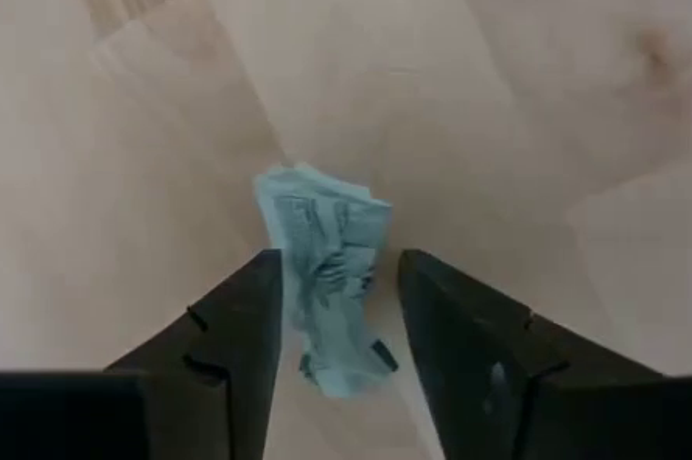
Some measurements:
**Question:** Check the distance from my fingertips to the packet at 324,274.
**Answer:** Close to 4 mm.

